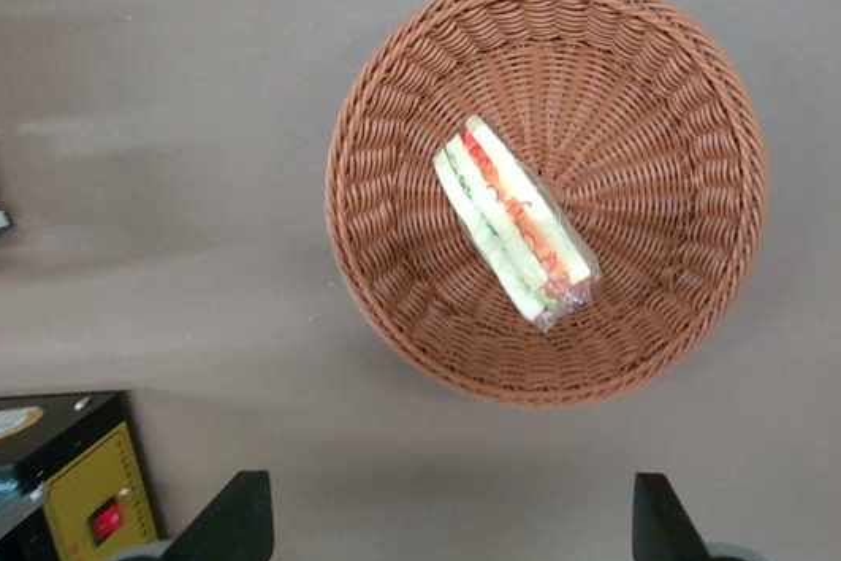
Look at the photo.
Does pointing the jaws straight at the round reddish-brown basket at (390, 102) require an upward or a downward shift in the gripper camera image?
In the picture, up.
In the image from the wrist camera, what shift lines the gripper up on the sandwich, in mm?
About 21 mm to the right and 54 mm up.
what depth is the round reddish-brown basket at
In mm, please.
About 412 mm.
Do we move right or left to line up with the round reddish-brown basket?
Left, judging by the image.
